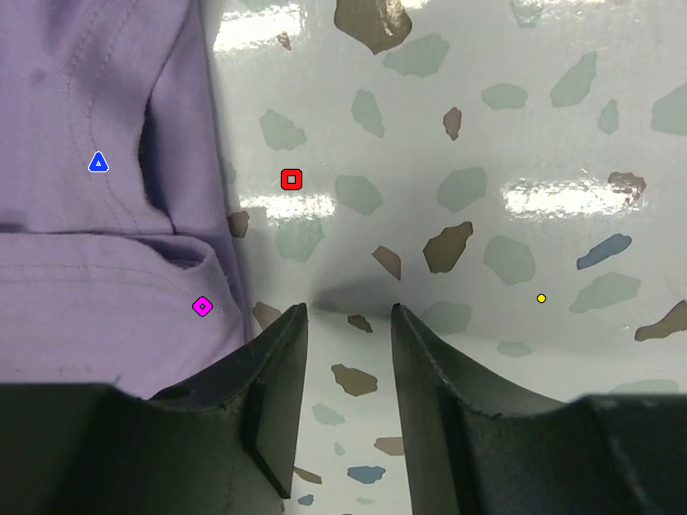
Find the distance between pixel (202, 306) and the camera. Approximately 14.6cm
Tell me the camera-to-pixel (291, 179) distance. Approximately 13.6cm
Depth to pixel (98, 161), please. Approximately 13.0cm
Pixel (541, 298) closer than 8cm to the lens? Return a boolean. False
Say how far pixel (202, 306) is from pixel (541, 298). Approximately 11.4cm
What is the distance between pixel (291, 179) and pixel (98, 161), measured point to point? Approximately 6.0cm
